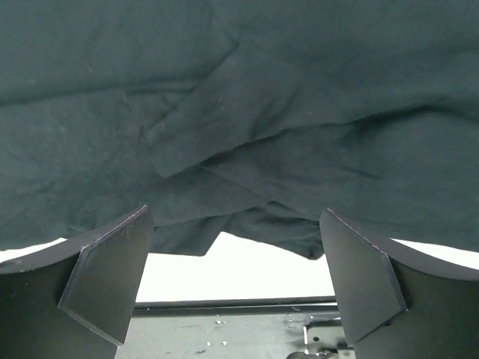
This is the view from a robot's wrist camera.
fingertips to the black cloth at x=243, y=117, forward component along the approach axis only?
11.6 cm.
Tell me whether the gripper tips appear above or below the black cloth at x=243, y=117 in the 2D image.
Below.
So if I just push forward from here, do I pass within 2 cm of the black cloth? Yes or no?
No.
